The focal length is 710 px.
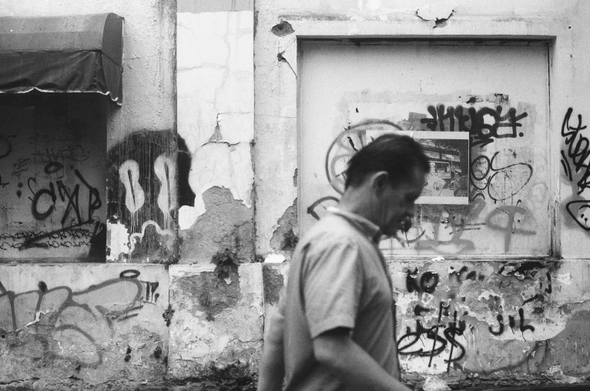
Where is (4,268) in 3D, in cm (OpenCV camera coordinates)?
(-237, 59, 582)

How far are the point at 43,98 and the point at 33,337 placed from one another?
205 centimetres

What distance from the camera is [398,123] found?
6160mm

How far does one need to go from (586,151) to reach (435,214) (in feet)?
4.47

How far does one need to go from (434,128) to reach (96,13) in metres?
3.02

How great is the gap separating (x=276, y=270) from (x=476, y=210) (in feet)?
5.99

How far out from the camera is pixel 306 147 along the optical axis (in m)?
6.14

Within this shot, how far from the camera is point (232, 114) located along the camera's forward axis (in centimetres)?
583

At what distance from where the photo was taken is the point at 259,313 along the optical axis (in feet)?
18.7

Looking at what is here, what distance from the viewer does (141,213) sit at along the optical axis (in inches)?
233

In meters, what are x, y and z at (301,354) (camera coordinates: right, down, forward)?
(0.02, 0.45, 2.03)

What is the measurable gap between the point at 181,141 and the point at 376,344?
13.4 ft

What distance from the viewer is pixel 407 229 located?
6.18 m

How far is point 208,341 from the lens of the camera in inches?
225

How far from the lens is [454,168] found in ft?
20.2

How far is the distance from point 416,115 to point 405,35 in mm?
685

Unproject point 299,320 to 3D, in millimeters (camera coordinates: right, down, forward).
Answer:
(12, 355, 2026)

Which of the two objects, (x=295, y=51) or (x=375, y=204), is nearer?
(x=375, y=204)

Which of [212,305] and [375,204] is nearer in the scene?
[375,204]

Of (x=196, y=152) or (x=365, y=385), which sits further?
(x=196, y=152)

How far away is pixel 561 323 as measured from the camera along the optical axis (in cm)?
592
